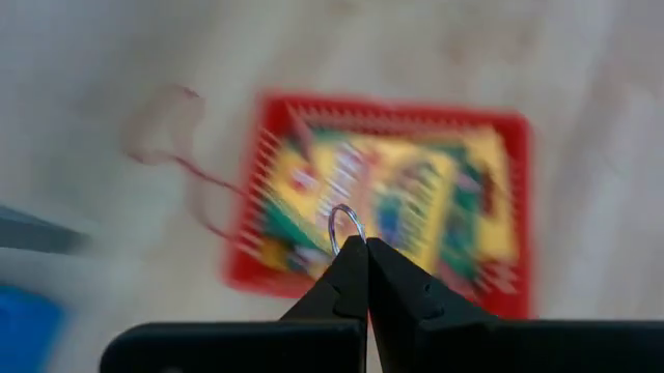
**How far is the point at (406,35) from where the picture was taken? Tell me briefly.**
264 mm or so.

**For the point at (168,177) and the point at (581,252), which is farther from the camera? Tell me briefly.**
It would be the point at (168,177).

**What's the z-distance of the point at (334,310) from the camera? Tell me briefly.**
Estimated at 61 mm.

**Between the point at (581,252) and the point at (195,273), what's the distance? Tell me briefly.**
It's about 251 mm.

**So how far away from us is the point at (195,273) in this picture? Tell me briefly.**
The depth is 224 mm.

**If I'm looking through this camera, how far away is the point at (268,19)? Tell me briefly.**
278 mm.

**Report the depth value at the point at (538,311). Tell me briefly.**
204 mm.

